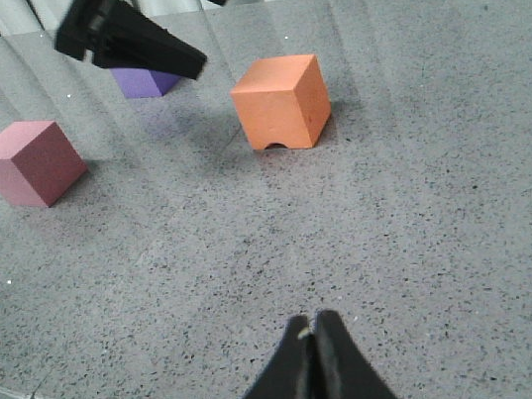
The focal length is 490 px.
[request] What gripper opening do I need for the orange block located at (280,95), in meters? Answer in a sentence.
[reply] For the orange block located at (280,95), the width is 0.086 m.
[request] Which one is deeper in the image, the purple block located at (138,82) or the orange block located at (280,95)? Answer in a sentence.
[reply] Between the orange block located at (280,95) and the purple block located at (138,82), the more distant from the lens is the purple block.
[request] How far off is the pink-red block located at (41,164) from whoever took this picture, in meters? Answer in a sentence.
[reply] Along the camera's viewing axis, the pink-red block located at (41,164) is 0.455 m out.
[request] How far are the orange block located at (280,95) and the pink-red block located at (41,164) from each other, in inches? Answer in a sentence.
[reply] In the real scene, the orange block located at (280,95) and the pink-red block located at (41,164) are separated by 9.3 in, point to point.
